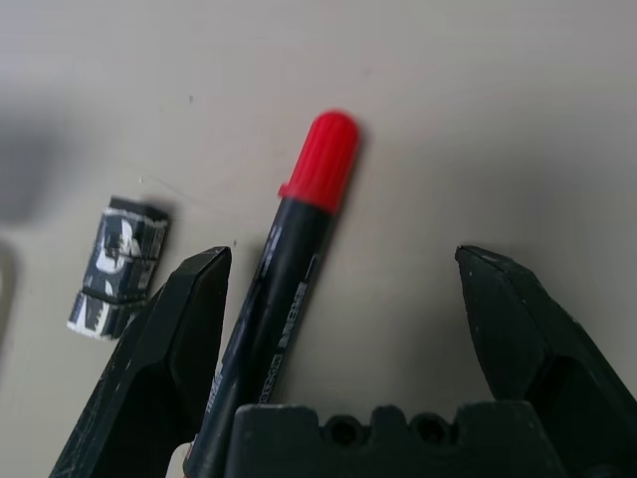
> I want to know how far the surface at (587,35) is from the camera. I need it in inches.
approx. 4.7 inches
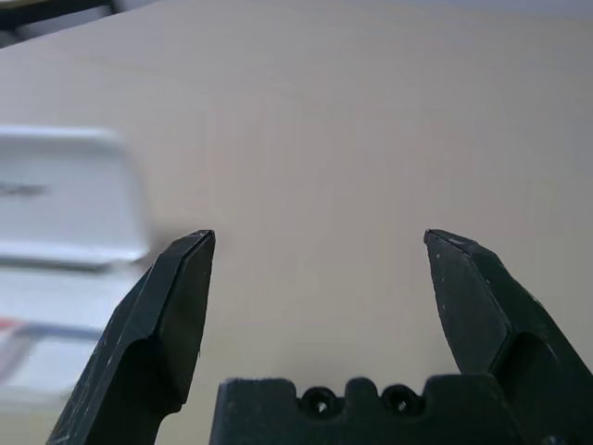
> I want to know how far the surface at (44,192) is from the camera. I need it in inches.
approx. 9.1 inches
